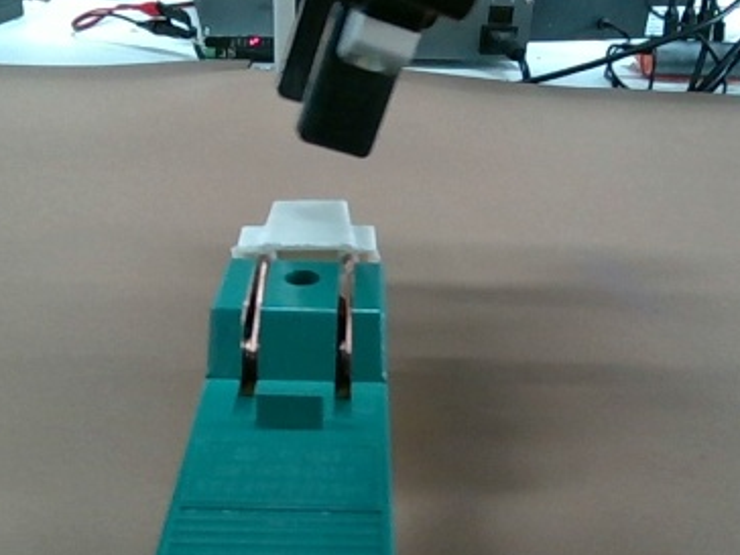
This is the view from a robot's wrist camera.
What distance is there between the spot at (253, 299) and the spot at (596, 273)?
A) 75.6 cm
B) 35.5 cm
C) 7.8 cm
D) 16.7 cm
D)
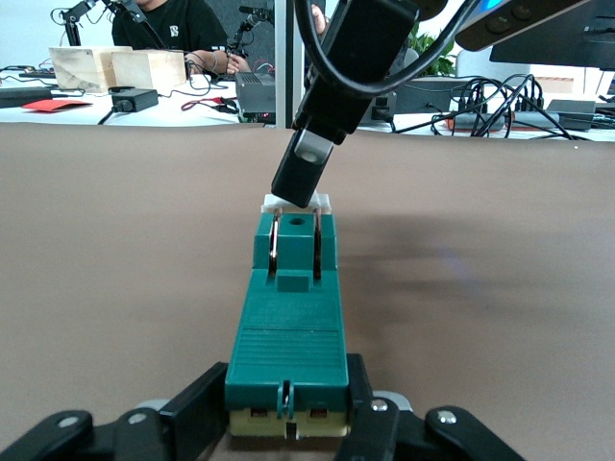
What distance is there between the spot at (180, 299) and the spot at (61, 90)?
A) 53.7 cm
B) 92.5 cm
B)
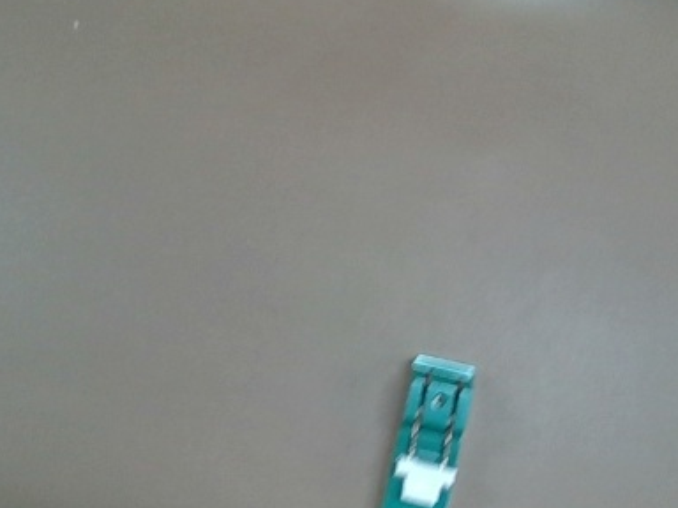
What distance is there between the spot at (27, 214) and the spot at (588, 156)?
A) 43.2 cm
B) 69.0 cm
A)
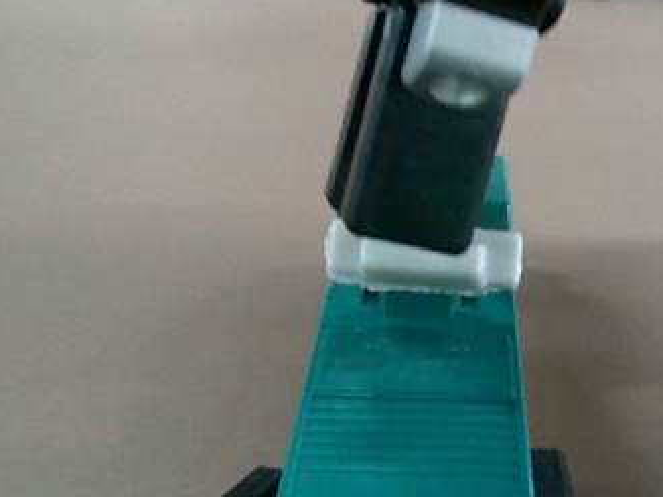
What distance is there between the spot at (25, 51) and the spot at (564, 483)?
A) 38.1 cm
B) 72.2 cm
C) 20.1 cm
D) 136.7 cm
A)
